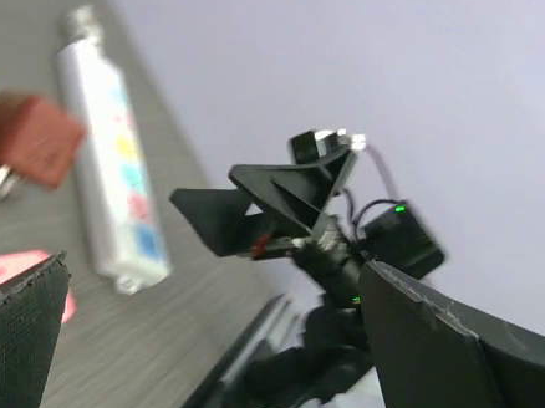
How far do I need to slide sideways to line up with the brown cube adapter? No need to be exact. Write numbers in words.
left by one hundred thirty-three millimetres
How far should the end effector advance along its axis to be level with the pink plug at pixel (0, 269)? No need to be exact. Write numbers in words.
eighty-nine millimetres
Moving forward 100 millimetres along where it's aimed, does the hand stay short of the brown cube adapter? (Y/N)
Y
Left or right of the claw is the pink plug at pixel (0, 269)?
left
